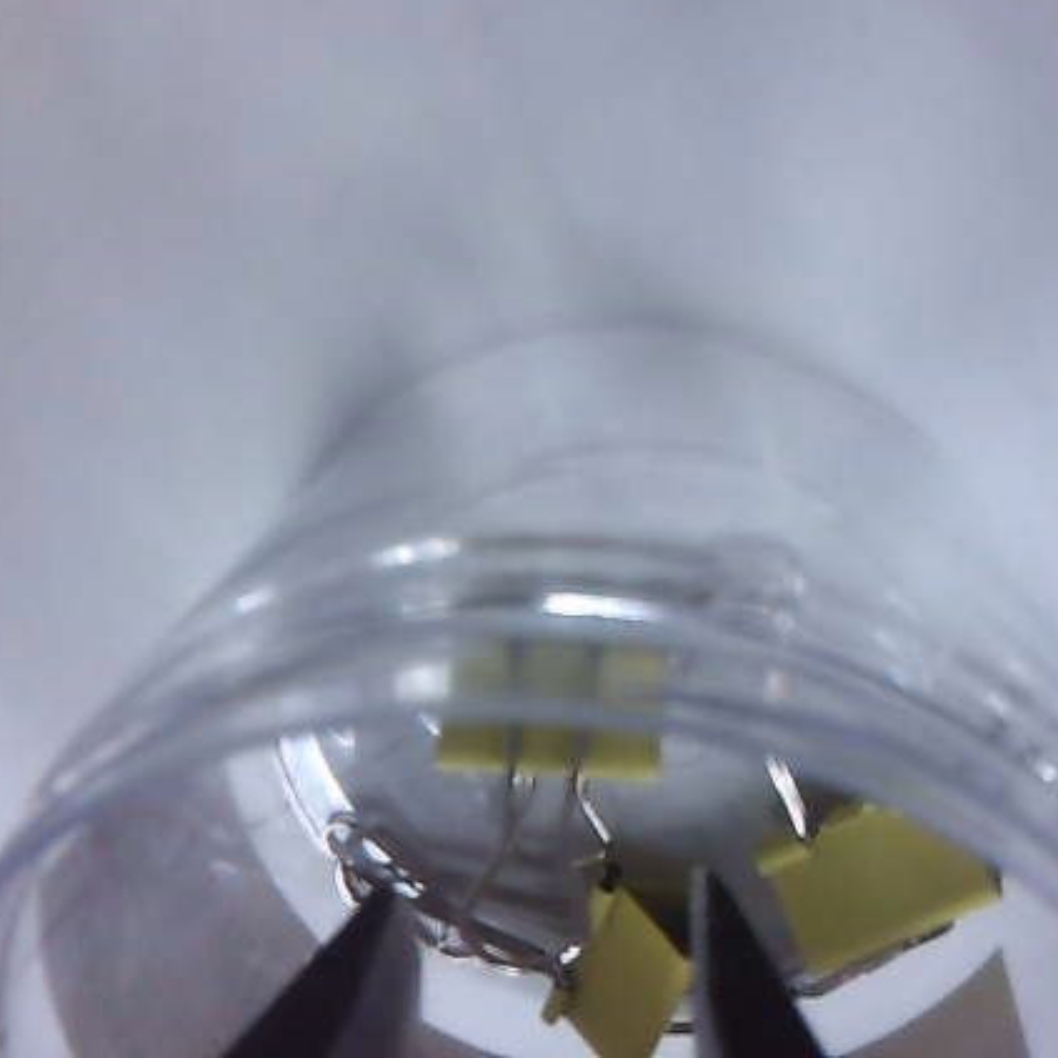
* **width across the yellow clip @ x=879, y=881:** 2 centimeters.
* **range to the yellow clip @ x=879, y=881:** 14 centimeters.
